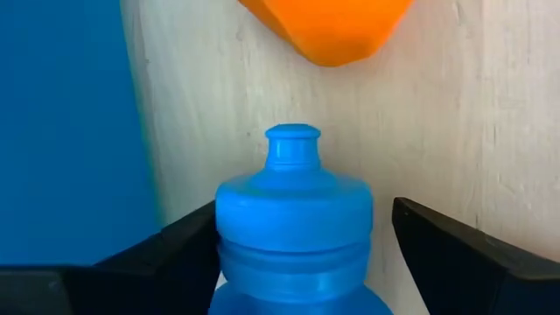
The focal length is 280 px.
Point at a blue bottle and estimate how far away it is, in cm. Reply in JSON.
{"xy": [292, 236], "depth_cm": 7.2}
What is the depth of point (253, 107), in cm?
11.7
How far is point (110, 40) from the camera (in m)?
0.116
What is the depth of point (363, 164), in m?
0.113
